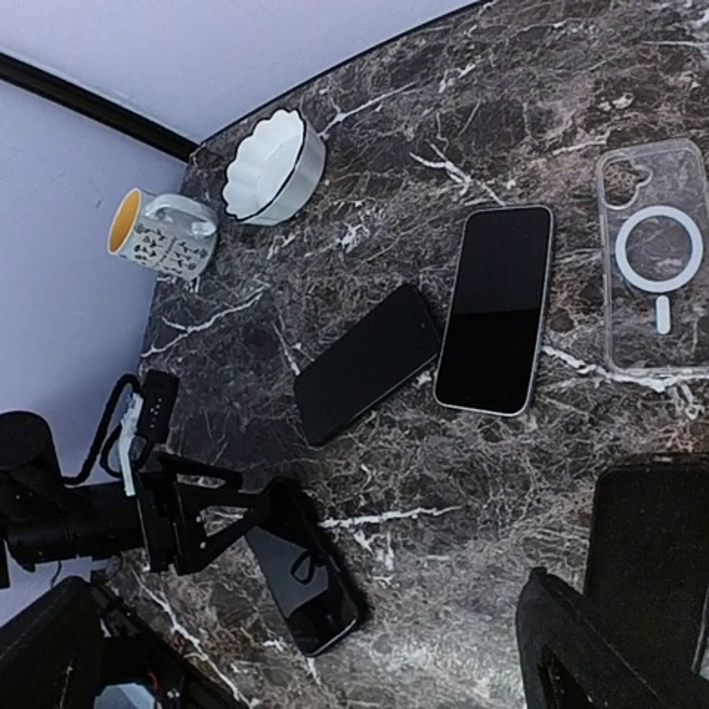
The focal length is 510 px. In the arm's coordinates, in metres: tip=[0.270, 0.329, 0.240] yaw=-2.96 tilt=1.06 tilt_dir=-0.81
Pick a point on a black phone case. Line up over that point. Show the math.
Black phone case: at (658, 513)
Going straight down, the gripper lands at: (586, 549)
Offset right in the image: about 0.043 m
Offset up in the image: about 0.014 m
Image right, in the arm's axes = (cos(yaw), sin(yaw)) = (cos(-2.96), sin(-2.96)) = (-0.984, -0.181)
Image up, in the arm's axes = (-sin(yaw), cos(yaw)) = (0.181, -0.984)
Move = offset right * image right + offset up * image up = 0.043 * (-0.984, -0.181) + 0.014 * (0.181, -0.984) = (-0.040, -0.022) m
New position = tip + move = (0.270, 0.329) + (-0.040, -0.022) = (0.230, 0.307) m
Distance to move = sqrt((-0.040)^2 + (-0.022)^2) = 0.046 m
Lined up already (within 0.02 m)? 0.046 >= 0.02, so no
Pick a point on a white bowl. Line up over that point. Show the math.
White bowl: at (290, 180)
Going straight down, the gripper lands at: (586, 549)
Offset right in the image: about -0.205 m
Offset up in the image: about 0.344 m
Image right, in the arm's axes = (cos(yaw), sin(yaw)) = (cos(-2.96), sin(-2.96)) = (-0.984, -0.181)
Image up, in the arm's axes = (-sin(yaw), cos(yaw)) = (0.181, -0.984)
Move = offset right * image right + offset up * image up = -0.205 * (-0.984, -0.181) + 0.344 * (0.181, -0.984) = (0.264, -0.301) m
New position = tip + move = (0.270, 0.329) + (0.264, -0.301) = (0.534, 0.028) m
Distance to move = sqrt(0.264^2 + (-0.301)^2) = 0.400 m
Lined up already (within 0.02 m)? 0.400 >= 0.02, so no
